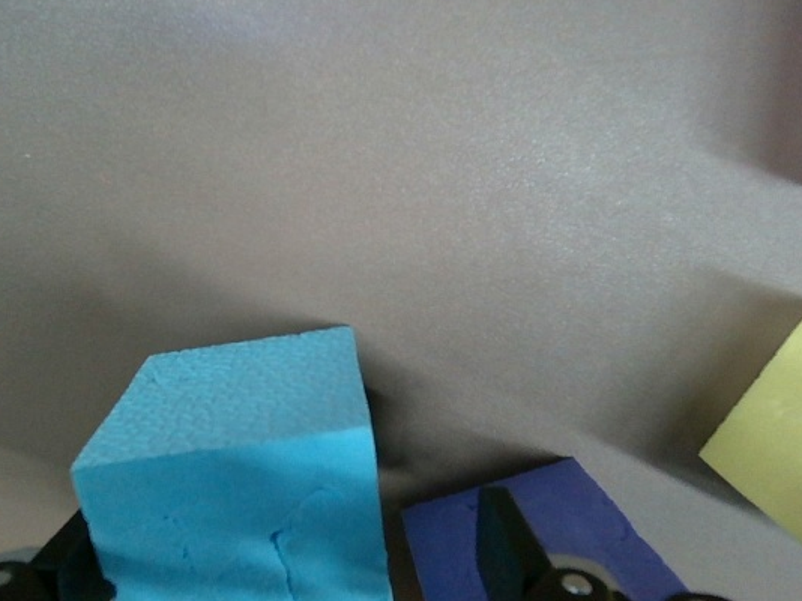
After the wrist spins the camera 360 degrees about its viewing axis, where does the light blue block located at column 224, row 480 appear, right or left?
Left.

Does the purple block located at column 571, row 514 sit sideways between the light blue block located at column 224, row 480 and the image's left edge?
No.

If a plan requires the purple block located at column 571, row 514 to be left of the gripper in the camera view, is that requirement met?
No.

